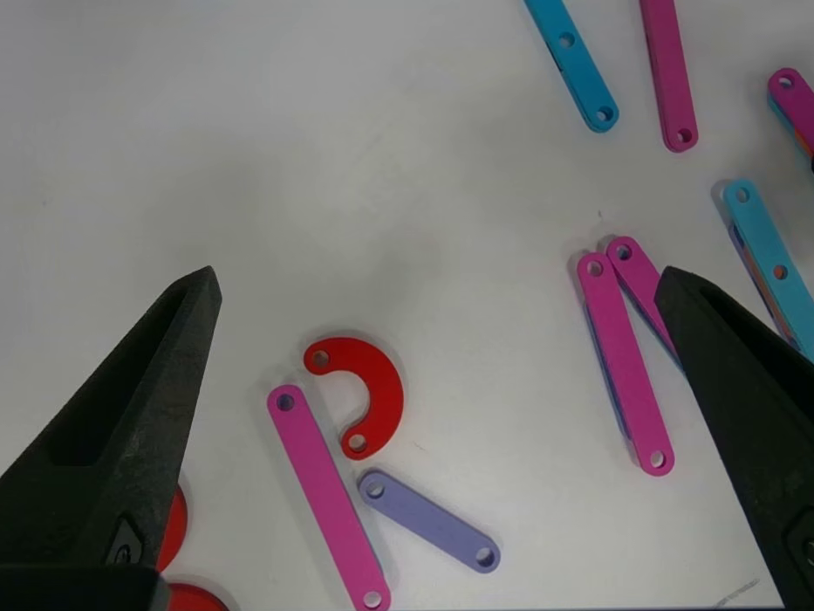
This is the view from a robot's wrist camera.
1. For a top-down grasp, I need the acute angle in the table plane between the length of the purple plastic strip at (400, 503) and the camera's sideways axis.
32 deg.
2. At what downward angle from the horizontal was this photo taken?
83 deg.
